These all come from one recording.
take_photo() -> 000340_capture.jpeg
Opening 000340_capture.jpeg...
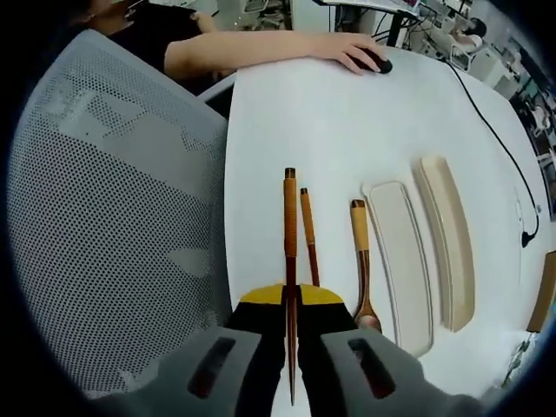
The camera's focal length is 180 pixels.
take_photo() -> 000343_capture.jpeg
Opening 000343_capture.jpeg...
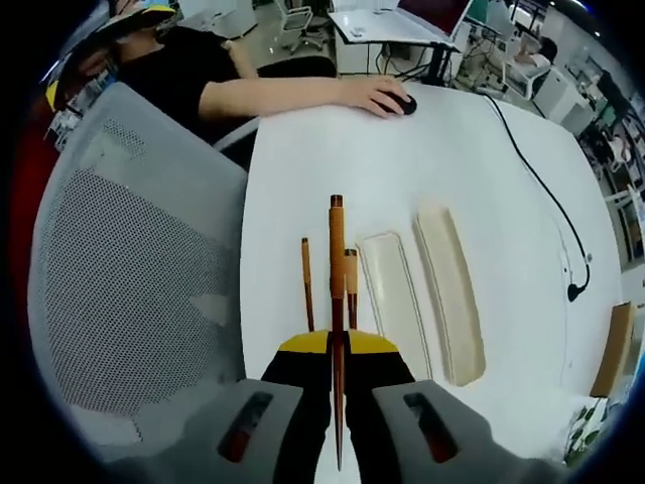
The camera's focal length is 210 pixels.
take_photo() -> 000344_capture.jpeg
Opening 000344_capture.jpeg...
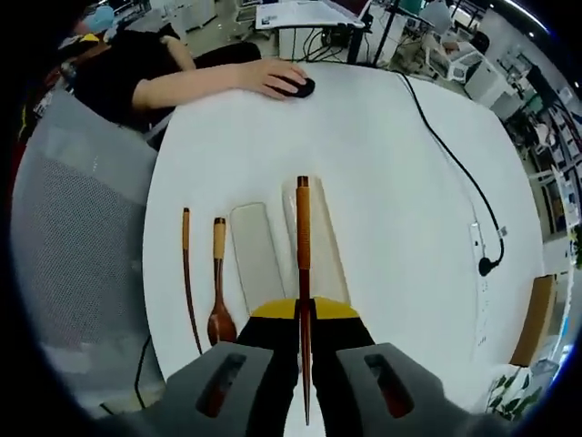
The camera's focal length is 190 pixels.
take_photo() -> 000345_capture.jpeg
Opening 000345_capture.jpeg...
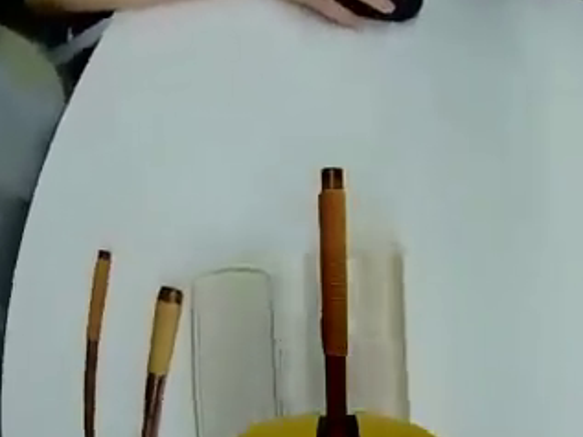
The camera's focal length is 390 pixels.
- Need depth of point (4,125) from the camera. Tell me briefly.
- Point (4,125) is at a depth of 26.1 cm.
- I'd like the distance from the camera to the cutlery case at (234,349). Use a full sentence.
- The camera is separated from the cutlery case at (234,349) by 22.4 cm.
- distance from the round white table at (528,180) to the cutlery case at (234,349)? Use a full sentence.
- The real-world distance between the round white table at (528,180) and the cutlery case at (234,349) is approximately 23.9 cm.
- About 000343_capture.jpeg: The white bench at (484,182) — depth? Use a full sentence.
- The white bench at (484,182) is at a depth of 29.4 cm.
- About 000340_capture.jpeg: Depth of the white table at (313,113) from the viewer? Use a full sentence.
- The scene depth at the white table at (313,113) is 23.1 cm.
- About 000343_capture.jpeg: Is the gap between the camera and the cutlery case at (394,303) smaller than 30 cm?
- yes
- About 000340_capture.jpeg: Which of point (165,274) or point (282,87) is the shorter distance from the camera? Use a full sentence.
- In the depth comparison of point (165,274) and point (282,87), the closer one is point (165,274).
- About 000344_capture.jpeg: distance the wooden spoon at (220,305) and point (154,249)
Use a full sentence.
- A straight line from the wooden spoon at (220,305) to point (154,249) would be 13.9 cm long.
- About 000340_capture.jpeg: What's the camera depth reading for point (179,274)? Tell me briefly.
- The scene depth at point (179,274) is 16.9 cm.
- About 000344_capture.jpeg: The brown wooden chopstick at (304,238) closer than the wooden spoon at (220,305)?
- yes
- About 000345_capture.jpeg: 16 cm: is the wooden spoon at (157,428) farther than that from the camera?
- yes
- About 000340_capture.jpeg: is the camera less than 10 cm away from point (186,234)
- no
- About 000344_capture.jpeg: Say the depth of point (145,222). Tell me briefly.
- Point (145,222) sits 24.1 cm from the camera.
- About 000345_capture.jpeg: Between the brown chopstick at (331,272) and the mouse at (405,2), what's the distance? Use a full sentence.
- The distance from the brown chopstick at (331,272) to the mouse at (405,2) is 28.4 cm.
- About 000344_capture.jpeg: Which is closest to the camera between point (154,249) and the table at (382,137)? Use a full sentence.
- Depth-wise, of point (154,249) and the table at (382,137), the nearer is point (154,249).
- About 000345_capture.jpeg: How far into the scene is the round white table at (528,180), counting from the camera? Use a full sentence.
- The range from the camera to the round white table at (528,180) is 25.1 cm.
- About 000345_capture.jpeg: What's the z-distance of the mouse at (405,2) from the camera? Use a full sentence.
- The distance from the camera to the mouse at (405,2) is 29.4 cm.
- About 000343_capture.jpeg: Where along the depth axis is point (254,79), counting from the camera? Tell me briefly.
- Looking through the camera, point (254,79) is about 32.4 cm away.
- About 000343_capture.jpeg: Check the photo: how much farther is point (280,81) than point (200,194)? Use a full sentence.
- The camera's distance to point (280,81) is greater than its distance to point (200,194) by 7.7 cm.
